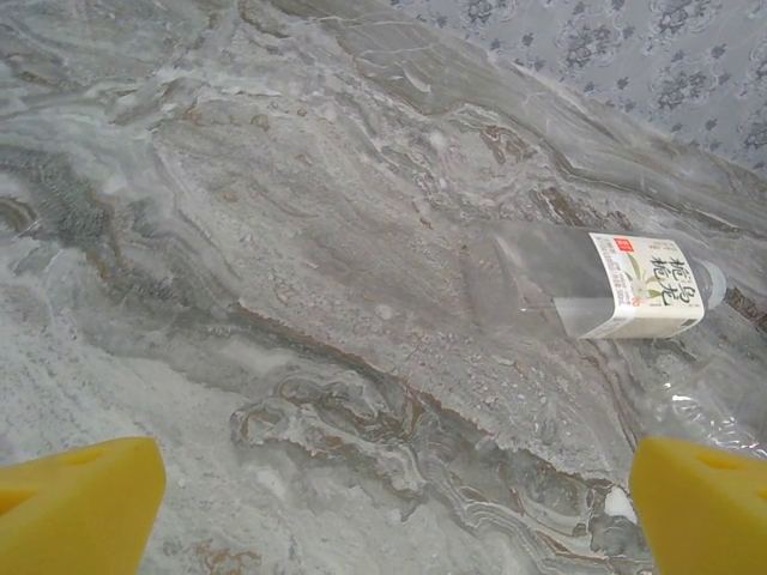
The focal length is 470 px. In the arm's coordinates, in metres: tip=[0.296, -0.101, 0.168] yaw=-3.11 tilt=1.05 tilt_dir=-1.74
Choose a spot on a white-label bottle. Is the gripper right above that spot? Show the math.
White-label bottle: at (597, 288)
Spot straight below the gripper: (287, 535)
Gap right in the picture ≈ 0.166 m
Gap up in the picture ≈ 0.136 m
Picture right, in the arm's axes = (cos(yaw), sin(yaw)) = (cos(-3.11), sin(-3.11)) = (-1.000, -0.032)
Picture up, in the arm's axes = (-sin(yaw), cos(yaw)) = (0.032, -1.000)
Move = gap right × picture right + gap up × picture up = 0.166 × (-1.000, -0.032) + 0.136 × (0.032, -1.000) = (-0.162, -0.141) m
Goal = tip + move = (0.296, -0.101) + (-0.162, -0.141) = (0.134, -0.242) m
Length of the move = √((-0.162)² + (-0.141)²) = 0.215 m
Lined up (within 0.02 m)? 0.215 ≥ 0.02, so no
